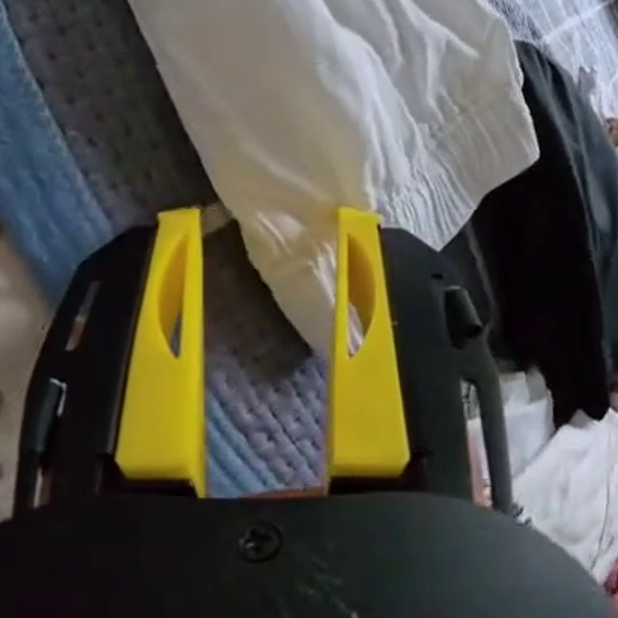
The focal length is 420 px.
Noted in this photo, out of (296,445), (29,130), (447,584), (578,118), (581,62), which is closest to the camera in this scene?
(447,584)

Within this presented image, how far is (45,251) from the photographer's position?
152 mm

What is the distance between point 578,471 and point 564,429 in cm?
4.1

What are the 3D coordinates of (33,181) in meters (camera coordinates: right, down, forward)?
(-0.113, -0.047, 0.145)

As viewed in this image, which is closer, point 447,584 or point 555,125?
point 447,584

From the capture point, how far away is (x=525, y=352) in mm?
349

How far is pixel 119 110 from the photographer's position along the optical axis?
16.0cm

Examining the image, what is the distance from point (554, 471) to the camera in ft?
0.852

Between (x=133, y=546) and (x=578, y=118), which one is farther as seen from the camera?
(x=578, y=118)

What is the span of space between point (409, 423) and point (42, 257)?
0.154 metres

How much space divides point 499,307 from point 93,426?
0.368m

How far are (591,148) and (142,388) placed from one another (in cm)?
48.3

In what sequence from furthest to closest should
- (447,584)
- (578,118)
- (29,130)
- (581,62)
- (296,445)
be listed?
1. (581,62)
2. (578,118)
3. (296,445)
4. (29,130)
5. (447,584)

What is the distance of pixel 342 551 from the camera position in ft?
0.170

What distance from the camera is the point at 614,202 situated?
38.1 centimetres

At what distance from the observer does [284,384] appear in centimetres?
23.0

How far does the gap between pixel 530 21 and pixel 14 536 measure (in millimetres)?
735

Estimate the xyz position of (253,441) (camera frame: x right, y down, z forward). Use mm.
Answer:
(-28, 70, 220)

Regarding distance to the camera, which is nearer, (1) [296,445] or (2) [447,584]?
(2) [447,584]

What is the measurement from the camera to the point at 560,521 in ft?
0.810

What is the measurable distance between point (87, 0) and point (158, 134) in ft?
0.242

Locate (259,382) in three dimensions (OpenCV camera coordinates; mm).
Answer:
(-25, 38, 219)

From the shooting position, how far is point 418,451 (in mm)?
69
